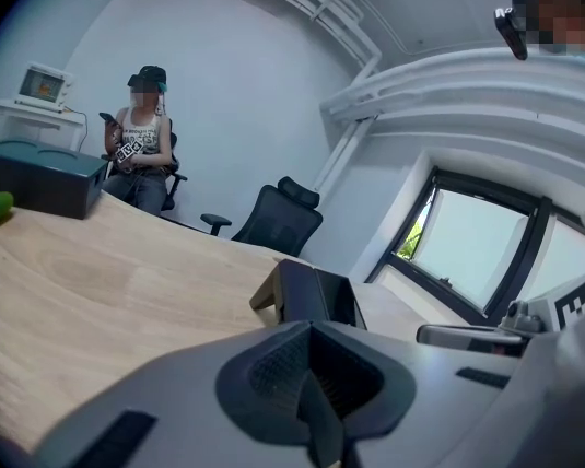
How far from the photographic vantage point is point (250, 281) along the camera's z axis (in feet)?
0.92

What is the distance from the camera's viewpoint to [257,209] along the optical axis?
3.698 feet

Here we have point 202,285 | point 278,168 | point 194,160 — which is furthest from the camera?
point 278,168

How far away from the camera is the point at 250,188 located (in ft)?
5.55

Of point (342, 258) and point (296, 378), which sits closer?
point (296, 378)

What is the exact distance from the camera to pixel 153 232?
25.2 centimetres

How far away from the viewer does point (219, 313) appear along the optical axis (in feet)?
0.60

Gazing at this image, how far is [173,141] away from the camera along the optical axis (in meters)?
1.26

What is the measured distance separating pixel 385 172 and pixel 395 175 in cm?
11.3

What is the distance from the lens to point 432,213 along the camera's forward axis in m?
1.12

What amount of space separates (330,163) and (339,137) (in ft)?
1.91

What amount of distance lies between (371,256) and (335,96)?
1.53 m

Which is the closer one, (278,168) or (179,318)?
(179,318)

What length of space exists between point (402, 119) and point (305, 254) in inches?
61.51

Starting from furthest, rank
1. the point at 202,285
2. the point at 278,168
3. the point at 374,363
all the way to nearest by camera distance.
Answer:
the point at 278,168 → the point at 202,285 → the point at 374,363

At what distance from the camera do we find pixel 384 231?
1095 millimetres

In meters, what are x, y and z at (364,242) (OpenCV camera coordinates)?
(0.521, 0.057, 1.125)

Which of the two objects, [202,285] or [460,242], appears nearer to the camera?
[202,285]

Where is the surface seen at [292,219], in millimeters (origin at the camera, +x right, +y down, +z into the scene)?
(-1, -105, 1163)

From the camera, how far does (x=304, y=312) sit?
0.15 meters

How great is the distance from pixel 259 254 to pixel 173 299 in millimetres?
253

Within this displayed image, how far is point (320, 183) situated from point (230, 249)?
4.427 ft

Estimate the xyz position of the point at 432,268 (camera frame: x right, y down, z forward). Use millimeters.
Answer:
(1169, 282, 1094)
